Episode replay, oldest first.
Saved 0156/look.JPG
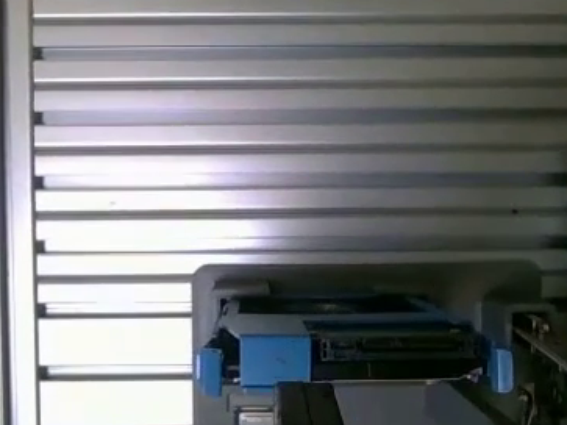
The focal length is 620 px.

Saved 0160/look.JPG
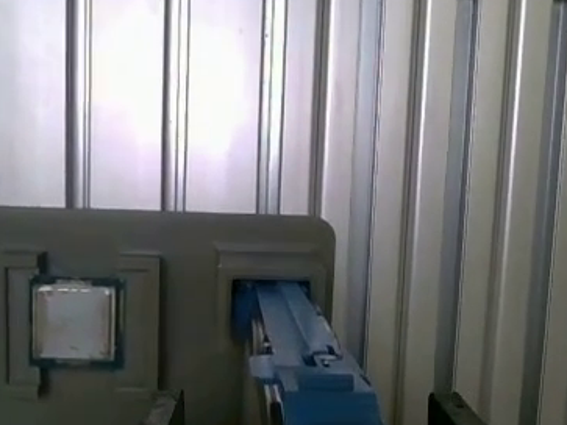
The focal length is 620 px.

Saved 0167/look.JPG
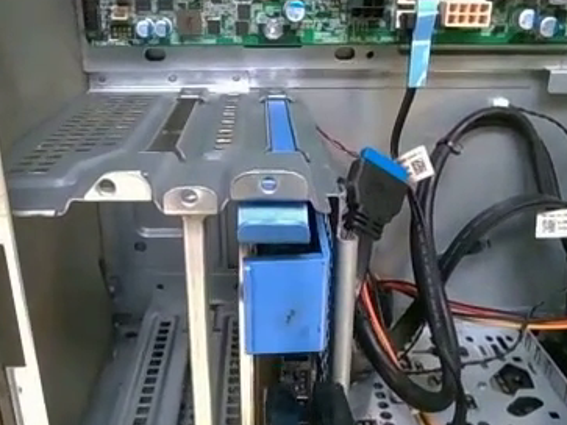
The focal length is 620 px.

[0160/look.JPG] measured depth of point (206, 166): 25.2cm
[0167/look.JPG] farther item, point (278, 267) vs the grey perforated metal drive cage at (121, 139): The grey perforated metal drive cage at (121, 139)
